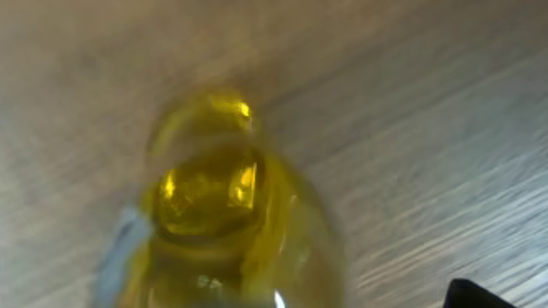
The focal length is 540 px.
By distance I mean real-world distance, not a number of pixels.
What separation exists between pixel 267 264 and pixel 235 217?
2.3cm

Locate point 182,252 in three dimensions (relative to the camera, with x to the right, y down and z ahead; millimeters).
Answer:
(-37, 40, 219)

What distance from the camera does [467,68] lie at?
0.223m

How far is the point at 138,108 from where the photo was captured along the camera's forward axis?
206 millimetres

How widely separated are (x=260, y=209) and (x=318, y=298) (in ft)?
0.149

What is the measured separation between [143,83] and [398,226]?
4.67 inches

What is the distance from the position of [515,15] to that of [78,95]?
176 mm

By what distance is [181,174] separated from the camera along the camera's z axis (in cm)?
21.3

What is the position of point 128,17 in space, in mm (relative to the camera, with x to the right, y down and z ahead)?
(-57, -53, 200)

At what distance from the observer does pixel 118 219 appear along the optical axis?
0.213 m

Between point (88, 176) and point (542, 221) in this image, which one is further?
point (542, 221)

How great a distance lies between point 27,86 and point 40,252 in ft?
0.220

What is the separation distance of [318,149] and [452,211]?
0.202 feet

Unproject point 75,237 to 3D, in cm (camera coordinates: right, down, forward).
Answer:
(-8.0, 3.4, 21.2)

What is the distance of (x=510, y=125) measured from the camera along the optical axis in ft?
0.754

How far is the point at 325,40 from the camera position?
0.698ft

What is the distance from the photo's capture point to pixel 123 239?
8.45 inches

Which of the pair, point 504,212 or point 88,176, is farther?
point 504,212

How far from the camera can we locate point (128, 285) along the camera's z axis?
218 millimetres

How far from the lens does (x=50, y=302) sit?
215 mm

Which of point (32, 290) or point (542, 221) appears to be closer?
point (32, 290)
